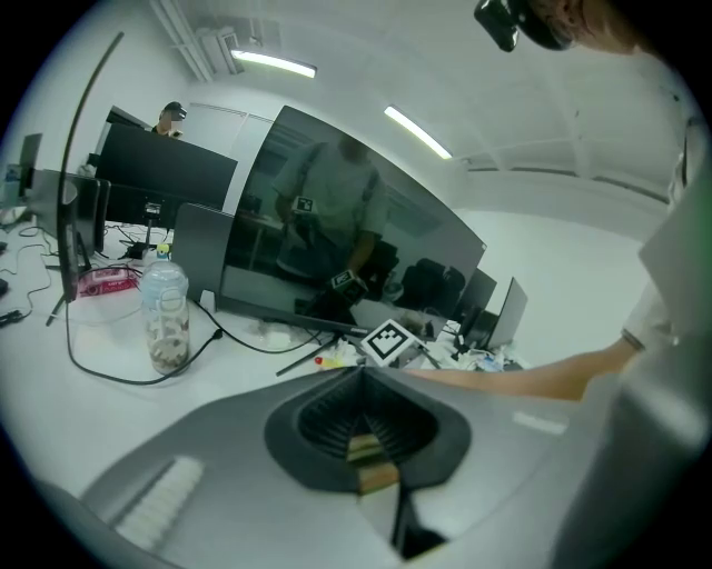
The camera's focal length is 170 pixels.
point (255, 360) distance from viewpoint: 309 mm
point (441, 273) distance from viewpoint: 433 mm
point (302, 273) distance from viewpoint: 304 mm
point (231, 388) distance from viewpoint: 227 mm
